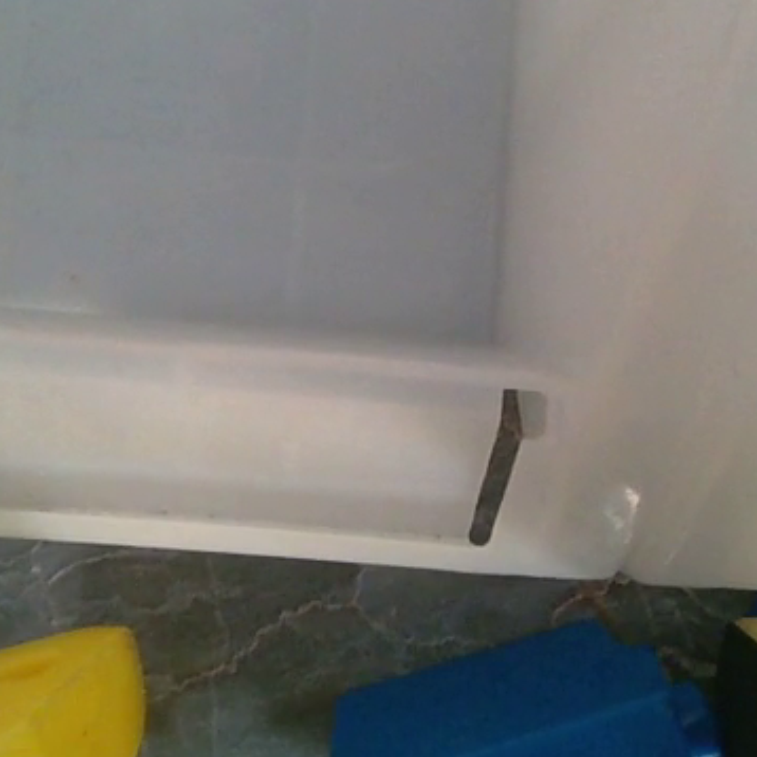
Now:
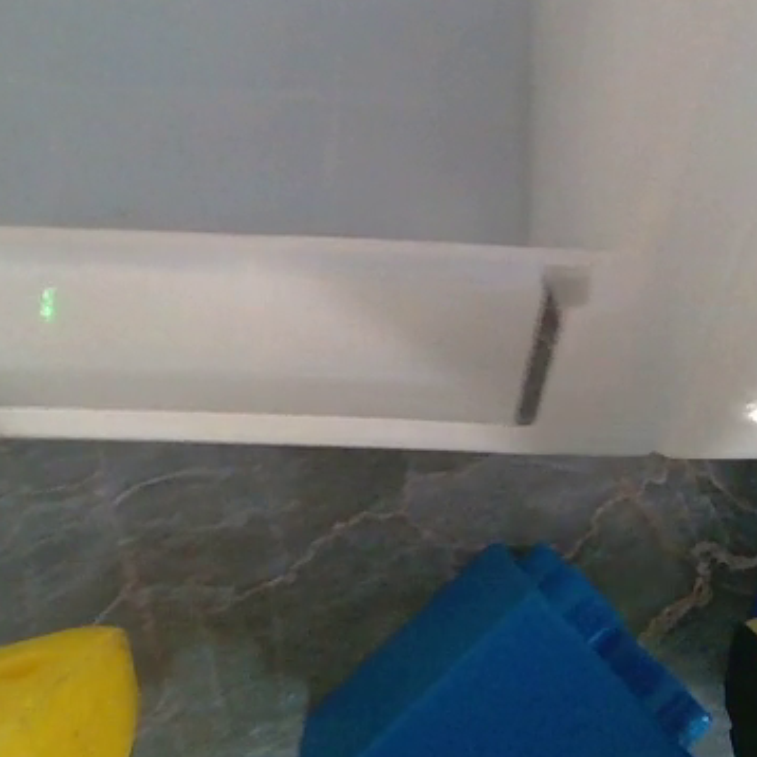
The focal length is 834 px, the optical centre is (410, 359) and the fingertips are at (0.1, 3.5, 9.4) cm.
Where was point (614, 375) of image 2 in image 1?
[569, 498]
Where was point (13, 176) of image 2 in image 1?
out of view
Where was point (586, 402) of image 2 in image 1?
[539, 525]
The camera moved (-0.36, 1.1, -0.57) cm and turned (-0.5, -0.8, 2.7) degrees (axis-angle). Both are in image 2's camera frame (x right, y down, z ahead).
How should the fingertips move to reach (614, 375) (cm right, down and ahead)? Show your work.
Same point in image 1: (569, 498)
Lens distortion: small
With the camera's turn undone = (569, 498) rotated by (0.5, 0.8, -2.7) degrees = (587, 483)
Disparity in y = 483 - 375 = 108 px
Pixels from centre = 483 - 359 = 124 px
Depth = (focal length * move down - pixels from centre * move ahead) / disparity = (834 * 1.1 - 124 * (-0.57)) / 108 = (917.4 - (-70.68)) / 108 = 988.08 / 108 = 9.1 cm
Right of the camera = (x - centre x) * depth / focal length = (614 - 410) * 9.1 / 834 = 2.2 cm
Down from the camera = (y - centre y) * depth / focal length = (375 - 359) * 9.1 / 834 = 0.2 cm
From the fingertips = (right, down, depth) - fingertips = (2.2, 0.2, 9.1) - (0.1, 3.5, 9.4) = (2.1, -3.3, -0.3) cm
Between the fingers? no
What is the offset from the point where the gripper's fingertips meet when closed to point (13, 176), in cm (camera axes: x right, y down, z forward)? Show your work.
Same point in image 1: out of view, so can't triangulate
Depth by eye: about 12.1 cm
Right of the camera = (x - centre x) * depth / focal length = (13 - 410) * 12.1 / 834 = -5.8 cm
Down from the camera = (y - centre y) * depth / focal length = (176 - 359) * 12.1 / 834 = -2.7 cm
From the fingertips = (right, down, depth) - fingertips = (-5.8, -2.7, 12.1) - (0.1, 3.5, 9.4) = (-5.9, -6.2, 2.7) cm
Between the fingers? no
